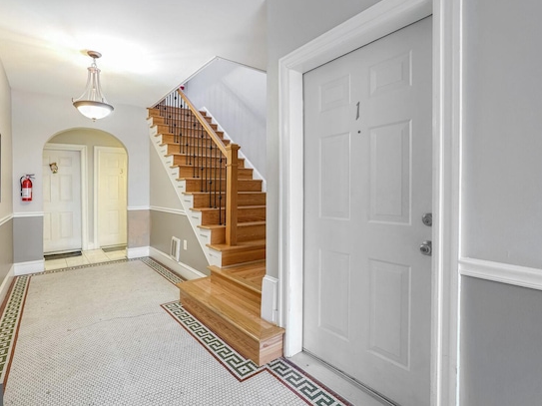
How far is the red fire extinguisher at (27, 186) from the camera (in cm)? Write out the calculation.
Edges: (26, 174), (25, 201)
Real size: about 35.7 cm
Size in pixels = sqrt((26 - 25)^2 + (201 - 174)^2) = 27 px
Focal length: about 290 px
Distance = focal length * real size / size in pixels = 290 * 35.7 / 27 = 383.4 cm
